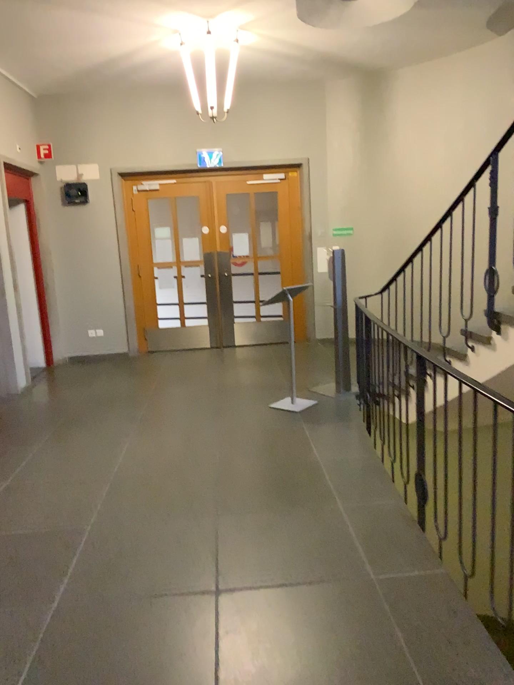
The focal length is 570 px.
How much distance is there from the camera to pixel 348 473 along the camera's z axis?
359 cm

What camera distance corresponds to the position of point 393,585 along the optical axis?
2424mm

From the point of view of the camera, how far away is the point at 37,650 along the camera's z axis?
2.15 m

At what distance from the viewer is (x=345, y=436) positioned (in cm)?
428

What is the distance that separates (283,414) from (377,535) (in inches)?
81.1

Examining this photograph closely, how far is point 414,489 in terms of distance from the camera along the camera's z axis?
2975mm

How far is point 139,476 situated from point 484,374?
2.29 m

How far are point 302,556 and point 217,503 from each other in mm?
741

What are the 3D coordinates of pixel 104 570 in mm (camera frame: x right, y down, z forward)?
(-713, 1107, 2678)

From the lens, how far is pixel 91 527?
3.09m

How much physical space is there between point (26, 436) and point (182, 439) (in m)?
1.31

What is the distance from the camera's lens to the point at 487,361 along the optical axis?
3576 mm

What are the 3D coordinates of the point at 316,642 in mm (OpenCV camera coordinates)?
(224, 1147, 2121)

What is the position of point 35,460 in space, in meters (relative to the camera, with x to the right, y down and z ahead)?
(-1.59, 0.90, 4.10)

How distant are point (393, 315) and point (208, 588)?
3.00 m

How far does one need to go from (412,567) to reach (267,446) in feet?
5.57

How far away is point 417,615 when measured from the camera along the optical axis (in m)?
2.23

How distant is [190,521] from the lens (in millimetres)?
3084
